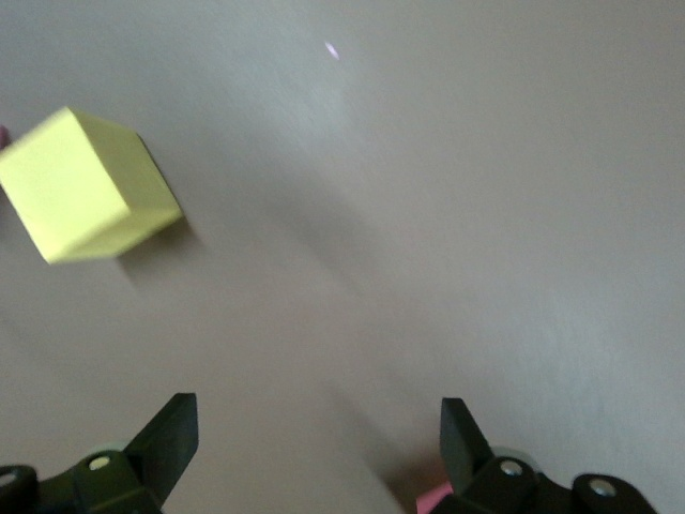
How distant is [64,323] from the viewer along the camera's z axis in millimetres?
298

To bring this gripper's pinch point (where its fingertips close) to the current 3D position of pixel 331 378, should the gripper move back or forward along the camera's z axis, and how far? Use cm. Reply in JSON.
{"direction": "forward", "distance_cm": 11.6}

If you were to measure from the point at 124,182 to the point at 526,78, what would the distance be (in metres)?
0.243

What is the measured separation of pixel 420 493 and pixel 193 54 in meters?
0.330

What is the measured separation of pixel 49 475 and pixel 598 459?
1.288 ft

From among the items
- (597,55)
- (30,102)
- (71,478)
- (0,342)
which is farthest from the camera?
(0,342)

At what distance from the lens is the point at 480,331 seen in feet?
0.875

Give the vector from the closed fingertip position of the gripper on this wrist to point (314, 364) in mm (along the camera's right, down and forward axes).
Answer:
(-11, 8, 117)

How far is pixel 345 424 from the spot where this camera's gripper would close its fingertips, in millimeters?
129

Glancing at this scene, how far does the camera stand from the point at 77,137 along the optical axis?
0.729 feet

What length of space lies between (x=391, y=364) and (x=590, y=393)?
128 millimetres

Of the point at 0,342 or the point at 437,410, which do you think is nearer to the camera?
the point at 437,410

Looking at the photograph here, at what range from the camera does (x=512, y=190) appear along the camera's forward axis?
0.838 ft

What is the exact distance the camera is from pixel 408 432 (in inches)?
10.97

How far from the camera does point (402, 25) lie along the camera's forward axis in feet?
0.828

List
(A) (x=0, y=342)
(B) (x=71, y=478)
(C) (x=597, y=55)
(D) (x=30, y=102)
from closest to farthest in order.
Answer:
(B) (x=71, y=478) → (C) (x=597, y=55) → (D) (x=30, y=102) → (A) (x=0, y=342)

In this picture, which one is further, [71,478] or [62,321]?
[62,321]

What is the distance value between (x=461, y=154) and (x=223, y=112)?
15.6 centimetres

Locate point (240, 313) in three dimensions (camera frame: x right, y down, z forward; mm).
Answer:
(-72, 35, 283)

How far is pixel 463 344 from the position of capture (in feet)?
0.881

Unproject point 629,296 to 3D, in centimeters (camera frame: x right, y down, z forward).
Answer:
(17.6, 2.1, 25.4)

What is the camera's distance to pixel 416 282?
0.878 feet

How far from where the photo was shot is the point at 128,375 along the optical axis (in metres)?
0.297

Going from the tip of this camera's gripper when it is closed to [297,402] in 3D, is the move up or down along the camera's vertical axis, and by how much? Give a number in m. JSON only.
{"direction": "down", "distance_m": 0.034}

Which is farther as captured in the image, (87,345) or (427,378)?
(87,345)

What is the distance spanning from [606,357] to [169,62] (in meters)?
0.339

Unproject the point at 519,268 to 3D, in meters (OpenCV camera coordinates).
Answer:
(0.109, 0.004, 0.260)
